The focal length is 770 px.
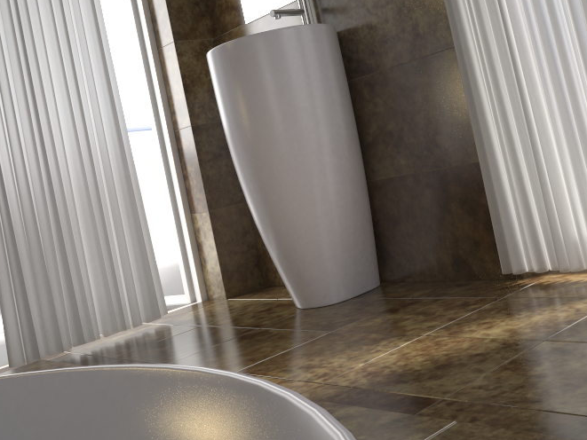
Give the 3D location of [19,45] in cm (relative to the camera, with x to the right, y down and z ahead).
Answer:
(-98, -62, 266)

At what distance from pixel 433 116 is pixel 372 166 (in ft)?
1.10

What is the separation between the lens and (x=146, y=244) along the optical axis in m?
2.94

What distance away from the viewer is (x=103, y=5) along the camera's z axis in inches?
132

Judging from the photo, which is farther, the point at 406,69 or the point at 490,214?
the point at 406,69

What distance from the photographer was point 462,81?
7.36ft

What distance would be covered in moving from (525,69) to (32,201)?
1662 millimetres

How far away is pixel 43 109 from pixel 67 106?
87 millimetres

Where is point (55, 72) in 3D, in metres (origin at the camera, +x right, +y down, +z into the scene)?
(-0.87, -0.54, 2.75)

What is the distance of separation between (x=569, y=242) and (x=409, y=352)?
2.01 ft

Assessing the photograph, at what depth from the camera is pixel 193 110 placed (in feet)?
10.3

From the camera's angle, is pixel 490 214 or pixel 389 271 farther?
pixel 389 271

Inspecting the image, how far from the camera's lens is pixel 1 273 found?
256 centimetres

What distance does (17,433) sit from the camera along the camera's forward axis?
1344 mm

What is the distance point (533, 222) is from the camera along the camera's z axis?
7.12 ft

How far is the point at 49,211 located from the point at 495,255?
4.94ft

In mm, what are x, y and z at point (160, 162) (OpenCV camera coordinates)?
(-566, -244, 3264)

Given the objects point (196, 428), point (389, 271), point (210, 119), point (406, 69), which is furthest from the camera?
point (210, 119)

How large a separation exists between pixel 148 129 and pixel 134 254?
67 cm

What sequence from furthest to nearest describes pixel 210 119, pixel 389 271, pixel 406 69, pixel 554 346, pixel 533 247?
1. pixel 210 119
2. pixel 389 271
3. pixel 406 69
4. pixel 533 247
5. pixel 554 346

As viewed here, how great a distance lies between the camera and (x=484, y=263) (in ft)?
7.89

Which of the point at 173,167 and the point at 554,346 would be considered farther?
the point at 173,167

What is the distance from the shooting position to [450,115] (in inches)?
93.2
